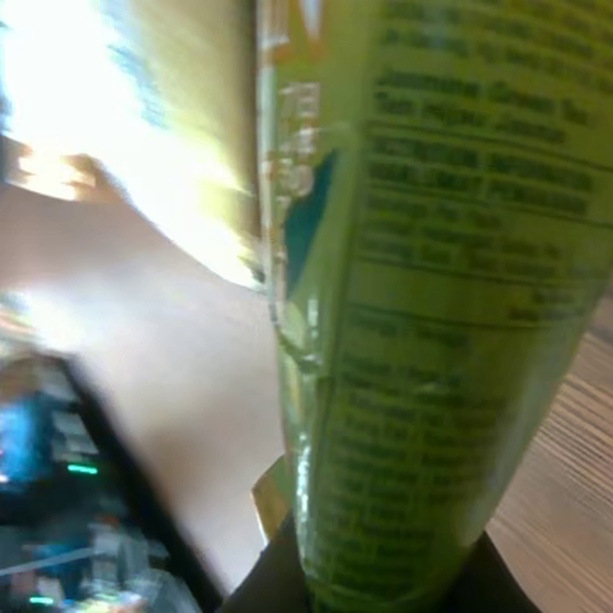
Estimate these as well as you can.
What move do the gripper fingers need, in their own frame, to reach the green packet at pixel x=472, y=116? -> right by 0.9 cm / up by 6.6 cm / back by 1.8 cm
